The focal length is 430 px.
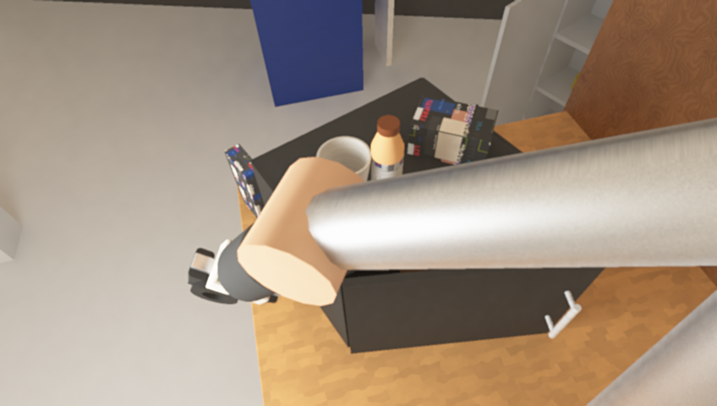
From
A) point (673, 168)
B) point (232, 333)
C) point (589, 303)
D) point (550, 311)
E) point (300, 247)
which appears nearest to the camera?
point (673, 168)

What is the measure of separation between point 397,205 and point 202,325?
161.9 cm

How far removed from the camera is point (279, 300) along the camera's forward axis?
876mm

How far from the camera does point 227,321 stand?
168.3 cm

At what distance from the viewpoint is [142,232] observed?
1.952 metres

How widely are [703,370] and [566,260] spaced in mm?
137

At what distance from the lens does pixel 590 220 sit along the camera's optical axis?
0.196 metres

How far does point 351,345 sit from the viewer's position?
0.767m

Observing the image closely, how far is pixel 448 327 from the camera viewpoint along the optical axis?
743mm

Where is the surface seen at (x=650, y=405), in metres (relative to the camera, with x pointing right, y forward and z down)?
(0.221, 0.324, 0.153)

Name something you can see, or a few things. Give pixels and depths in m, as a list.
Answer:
- bottle (387, 149): 0.584 m
- box (451, 131): 0.667 m

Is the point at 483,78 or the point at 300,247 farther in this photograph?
the point at 483,78

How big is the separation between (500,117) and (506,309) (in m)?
1.170

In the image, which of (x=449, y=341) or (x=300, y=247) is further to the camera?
(x=449, y=341)

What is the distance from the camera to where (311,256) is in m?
0.306

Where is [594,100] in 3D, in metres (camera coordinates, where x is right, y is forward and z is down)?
(0.599, 1.085, -0.260)

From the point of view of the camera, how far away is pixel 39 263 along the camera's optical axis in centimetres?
186.6

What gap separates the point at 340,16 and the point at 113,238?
4.922 feet
